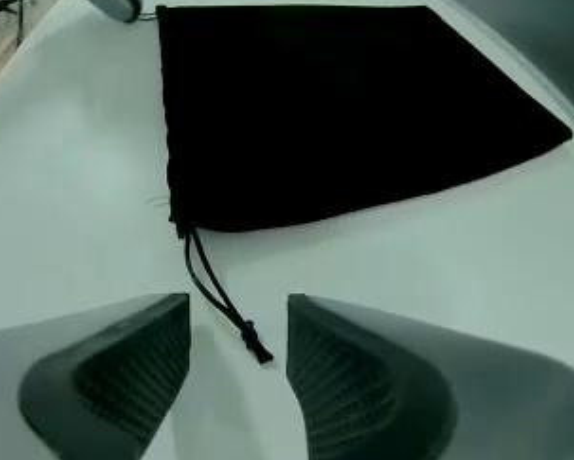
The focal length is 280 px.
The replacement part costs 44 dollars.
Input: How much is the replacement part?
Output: 44 dollars
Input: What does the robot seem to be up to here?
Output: Probably reaching for the pouch's drawstring
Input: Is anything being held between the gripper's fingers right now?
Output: Nothing appears to be held
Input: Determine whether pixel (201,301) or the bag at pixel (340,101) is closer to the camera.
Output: Pixel (201,301)
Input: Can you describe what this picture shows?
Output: A black drawstring pouch lies flat on a pale, smooth surface, with a knotted cord trailing from one corner. Two dark, ridged gripper fingers reach in from the bottom of the view, on either side of the cord's end. Part of a grey rounded object shows at the top left.
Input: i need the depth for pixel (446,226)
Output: About 15.9 centimetres
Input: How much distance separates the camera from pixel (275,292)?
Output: About 13.2 centimetres
